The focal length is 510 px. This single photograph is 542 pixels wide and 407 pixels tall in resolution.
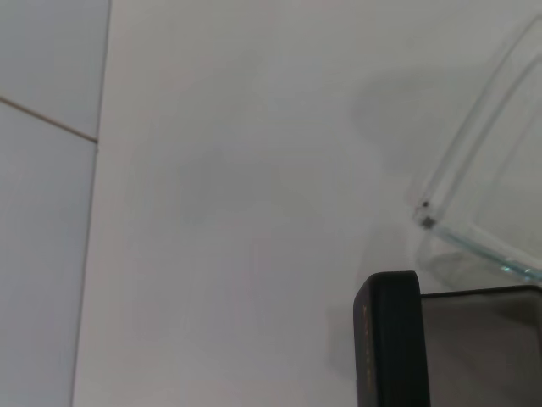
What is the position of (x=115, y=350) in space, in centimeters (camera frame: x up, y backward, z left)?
(-9.7, -35.1, 10.2)

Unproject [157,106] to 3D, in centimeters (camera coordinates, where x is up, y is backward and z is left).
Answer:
(7.7, -39.6, 8.3)

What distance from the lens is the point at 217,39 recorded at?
1.239 ft

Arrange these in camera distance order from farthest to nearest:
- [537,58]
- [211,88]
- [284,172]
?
[211,88] > [284,172] > [537,58]

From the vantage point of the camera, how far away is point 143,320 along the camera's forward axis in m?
0.345

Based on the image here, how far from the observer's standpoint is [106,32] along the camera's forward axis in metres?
0.449

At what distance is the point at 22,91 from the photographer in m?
0.369

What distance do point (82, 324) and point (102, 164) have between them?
12.4 cm

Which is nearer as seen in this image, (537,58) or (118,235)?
(537,58)

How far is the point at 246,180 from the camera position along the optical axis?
0.327m

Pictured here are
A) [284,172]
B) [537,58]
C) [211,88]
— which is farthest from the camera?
[211,88]

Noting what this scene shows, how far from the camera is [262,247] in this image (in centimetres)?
30.6

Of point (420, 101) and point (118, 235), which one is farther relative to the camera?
point (118, 235)

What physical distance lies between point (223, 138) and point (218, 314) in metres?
0.116

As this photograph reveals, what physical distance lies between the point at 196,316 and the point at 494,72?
0.216 metres

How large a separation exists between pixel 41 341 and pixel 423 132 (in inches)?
10.85

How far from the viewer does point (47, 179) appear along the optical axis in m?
0.373

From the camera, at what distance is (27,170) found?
362 mm

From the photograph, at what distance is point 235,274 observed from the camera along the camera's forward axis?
12.30 inches

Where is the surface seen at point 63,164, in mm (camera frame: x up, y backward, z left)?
(31, -387, 150)

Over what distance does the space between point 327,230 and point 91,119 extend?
23.3 cm

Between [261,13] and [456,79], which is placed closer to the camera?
[456,79]

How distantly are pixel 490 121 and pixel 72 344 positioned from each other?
304mm
